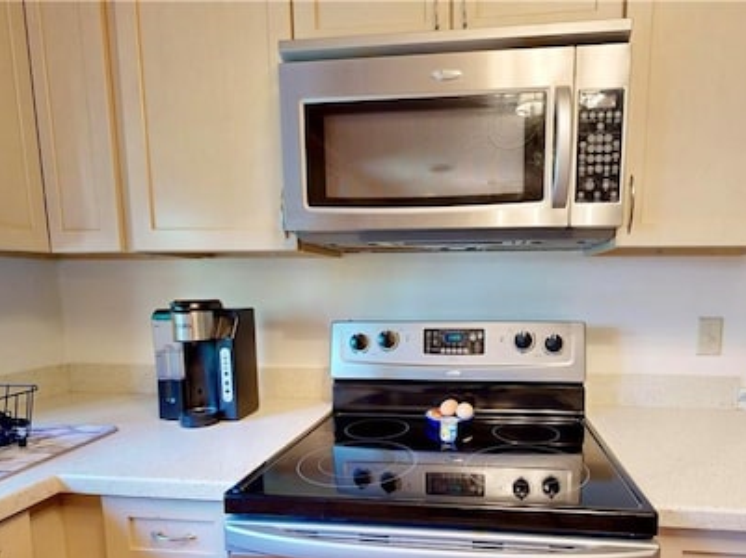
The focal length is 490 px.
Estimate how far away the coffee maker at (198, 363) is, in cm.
134.0
